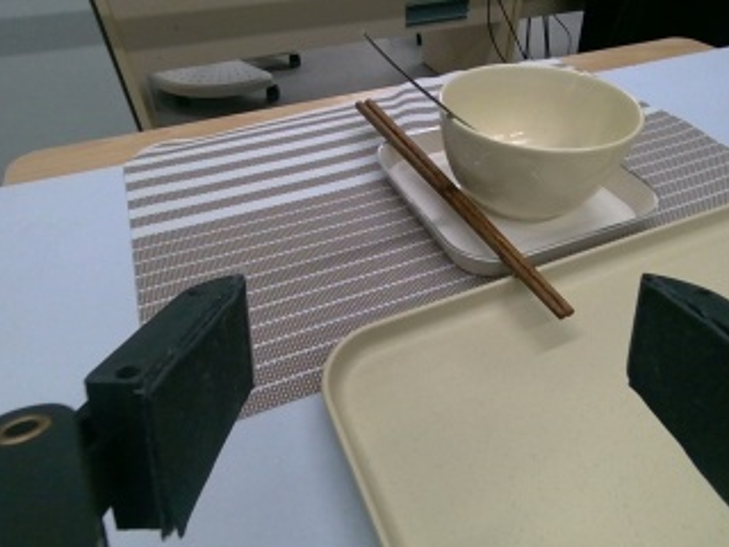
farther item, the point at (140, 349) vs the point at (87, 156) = the point at (87, 156)
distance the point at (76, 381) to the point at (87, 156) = 26.8 centimetres
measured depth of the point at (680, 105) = 43.7 centimetres
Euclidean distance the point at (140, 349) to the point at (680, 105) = 51.5 centimetres
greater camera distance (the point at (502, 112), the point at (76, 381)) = the point at (502, 112)
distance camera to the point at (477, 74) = 32.5 centimetres
